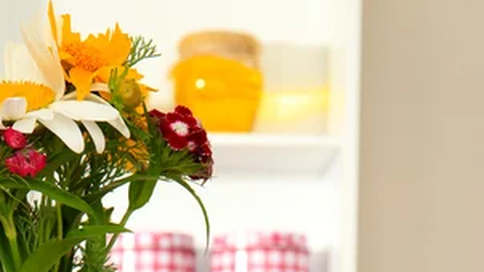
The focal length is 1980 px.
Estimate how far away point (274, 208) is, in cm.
186.7
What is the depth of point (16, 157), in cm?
100.2
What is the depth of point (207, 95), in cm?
175.7
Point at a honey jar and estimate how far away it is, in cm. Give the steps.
Pixel: (220, 79)
Opposite edges: (204, 31), (236, 130)
Span in the image = sqrt((236 - 204)**2 + (130 - 31)**2) = 104 px
Physical span ~ 9.3 cm
Distance = focal length * physical span / span in the image = 1980 * 9.3 / 104 = 177.1 cm
